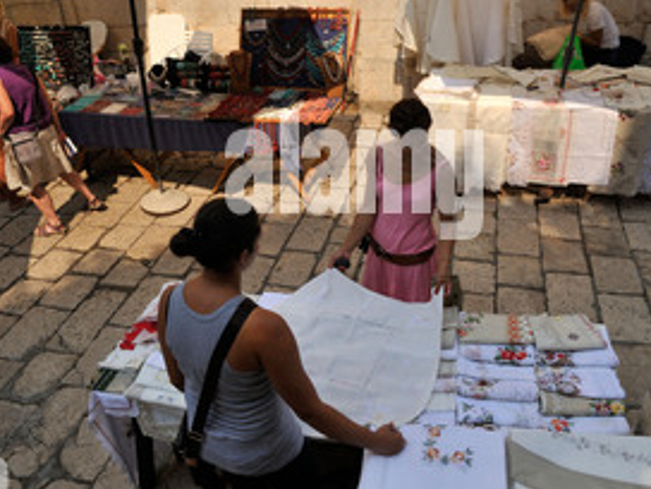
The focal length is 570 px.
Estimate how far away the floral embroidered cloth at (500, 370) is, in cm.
266.0
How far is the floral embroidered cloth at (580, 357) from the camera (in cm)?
269.7
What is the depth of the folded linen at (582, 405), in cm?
244.7
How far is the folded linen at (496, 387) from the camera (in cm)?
256.1
